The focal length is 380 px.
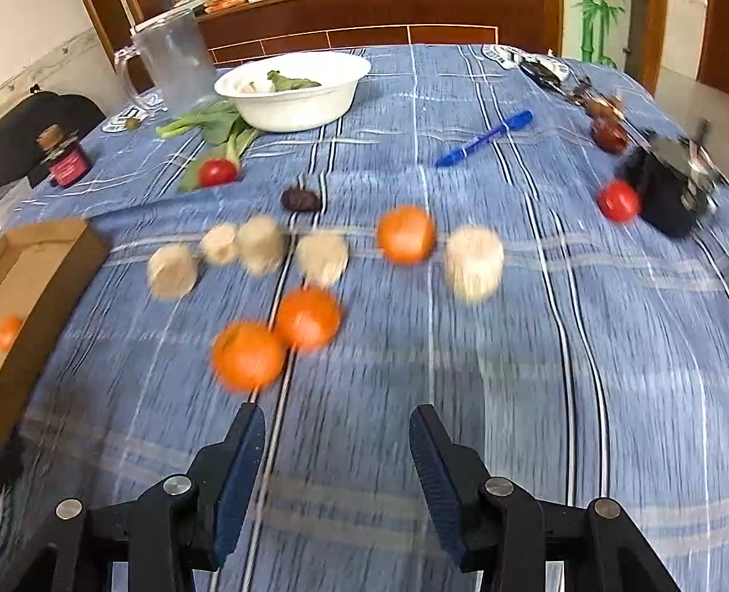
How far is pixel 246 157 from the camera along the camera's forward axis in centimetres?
32.5

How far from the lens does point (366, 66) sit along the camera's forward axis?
1.049 feet

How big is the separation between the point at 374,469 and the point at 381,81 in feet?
1.321

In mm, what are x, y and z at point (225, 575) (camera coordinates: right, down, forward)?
(-58, 122, 124)

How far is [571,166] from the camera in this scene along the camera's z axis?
0.250 m

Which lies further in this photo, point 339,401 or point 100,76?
point 100,76

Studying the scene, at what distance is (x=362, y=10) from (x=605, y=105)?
2.177 ft

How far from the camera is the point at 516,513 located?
0.212ft

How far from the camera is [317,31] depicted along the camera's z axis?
2.514 feet

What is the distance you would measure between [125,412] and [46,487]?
83 millimetres

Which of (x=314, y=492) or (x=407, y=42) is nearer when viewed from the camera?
(x=314, y=492)

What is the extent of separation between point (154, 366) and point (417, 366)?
0.492ft

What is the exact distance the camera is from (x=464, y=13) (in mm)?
649

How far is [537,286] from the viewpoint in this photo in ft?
0.644

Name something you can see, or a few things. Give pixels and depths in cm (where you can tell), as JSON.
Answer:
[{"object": "dark dried fruit", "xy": [301, 198], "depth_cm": 25.2}, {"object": "blue pen", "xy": [483, 139], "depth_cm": 28.6}, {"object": "white bowl", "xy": [294, 89]}]

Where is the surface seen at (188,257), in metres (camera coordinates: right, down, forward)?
(-0.111, -0.025, 0.221)

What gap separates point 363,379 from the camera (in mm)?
178

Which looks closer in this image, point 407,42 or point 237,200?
point 237,200
